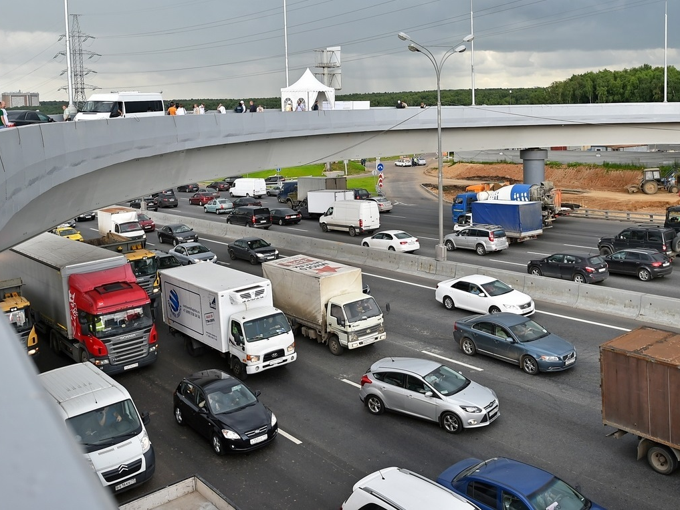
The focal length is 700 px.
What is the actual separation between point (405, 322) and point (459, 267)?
6366 mm

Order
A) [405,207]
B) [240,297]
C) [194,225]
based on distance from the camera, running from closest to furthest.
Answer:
[240,297] < [194,225] < [405,207]

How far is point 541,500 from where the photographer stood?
11038mm

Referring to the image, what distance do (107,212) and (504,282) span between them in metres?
27.1

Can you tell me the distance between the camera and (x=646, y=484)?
13.0 metres

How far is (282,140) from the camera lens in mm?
30486

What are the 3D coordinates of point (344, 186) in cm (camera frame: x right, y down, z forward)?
(31, -530, 5375)

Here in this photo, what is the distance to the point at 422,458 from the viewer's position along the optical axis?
14507mm

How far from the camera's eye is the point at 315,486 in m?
13.5

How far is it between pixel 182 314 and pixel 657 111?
3459 cm

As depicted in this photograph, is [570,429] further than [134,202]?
No

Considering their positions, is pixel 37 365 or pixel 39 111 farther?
pixel 39 111

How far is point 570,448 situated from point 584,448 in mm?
291

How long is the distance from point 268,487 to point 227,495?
2.61 ft

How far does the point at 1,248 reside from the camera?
1368cm

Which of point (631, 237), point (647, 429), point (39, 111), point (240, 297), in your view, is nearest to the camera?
point (647, 429)

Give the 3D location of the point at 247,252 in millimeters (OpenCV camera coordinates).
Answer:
(-4738, -103, 35596)

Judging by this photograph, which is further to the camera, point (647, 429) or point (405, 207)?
point (405, 207)

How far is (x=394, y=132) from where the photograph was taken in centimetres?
3737

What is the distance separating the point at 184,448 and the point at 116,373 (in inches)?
233

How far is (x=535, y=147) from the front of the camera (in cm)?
4440

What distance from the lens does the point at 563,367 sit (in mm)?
18528

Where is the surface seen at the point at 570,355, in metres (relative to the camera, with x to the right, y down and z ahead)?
(6.17, 2.68, 18.67)
